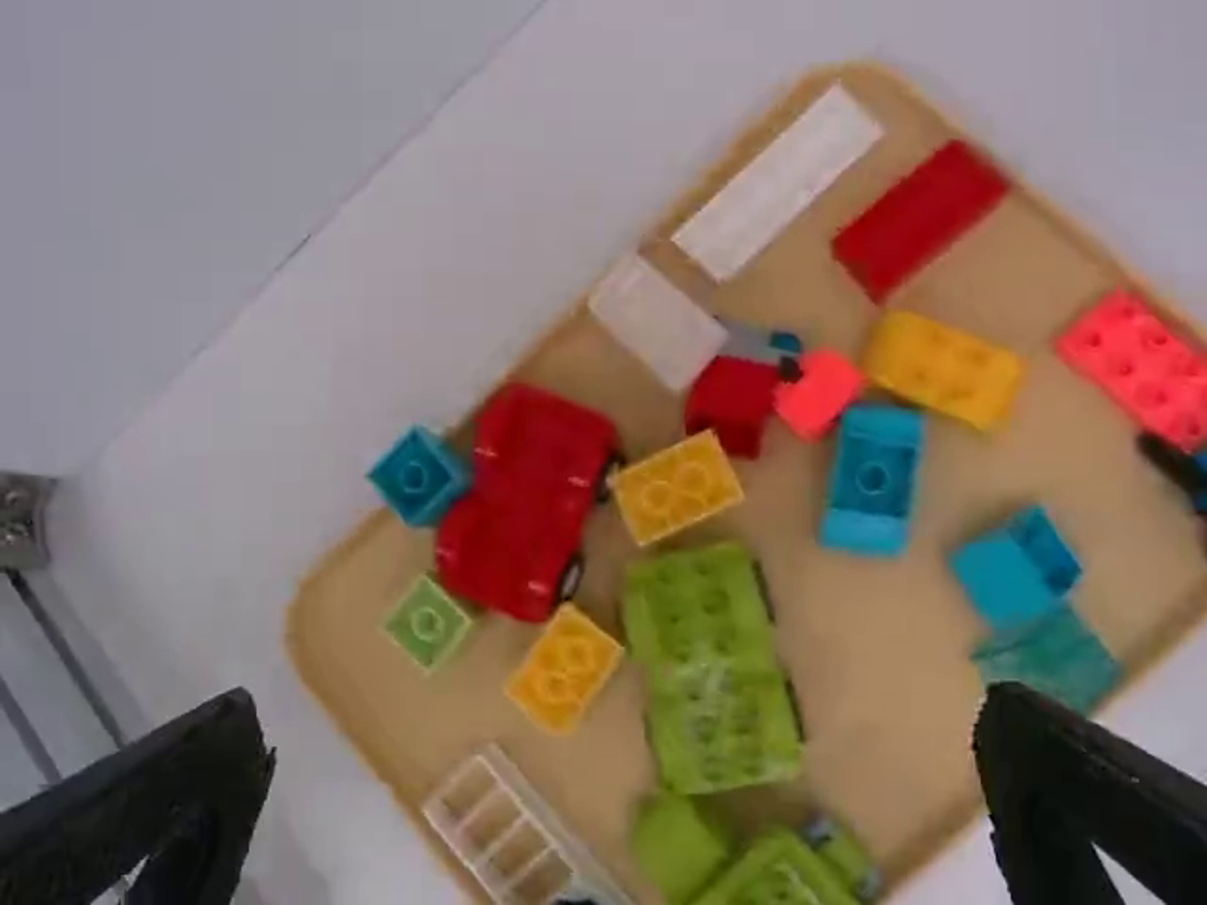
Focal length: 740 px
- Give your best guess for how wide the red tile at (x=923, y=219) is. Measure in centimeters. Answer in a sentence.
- The red tile at (x=923, y=219) measures 3.3 centimeters across.
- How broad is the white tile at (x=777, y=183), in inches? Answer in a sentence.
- The white tile at (x=777, y=183) has a width of 1.3 inches.
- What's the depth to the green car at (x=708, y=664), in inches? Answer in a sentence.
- The green car at (x=708, y=664) appears at a camera distance of 11.7 inches.
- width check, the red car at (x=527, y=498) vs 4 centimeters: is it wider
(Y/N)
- Y
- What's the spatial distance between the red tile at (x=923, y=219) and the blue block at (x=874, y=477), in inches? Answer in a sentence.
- The distance from the red tile at (x=923, y=219) to the blue block at (x=874, y=477) is 4.2 inches.
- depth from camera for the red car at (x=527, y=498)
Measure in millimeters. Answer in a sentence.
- Along the camera's viewing axis, the red car at (x=527, y=498) is 314 millimeters out.
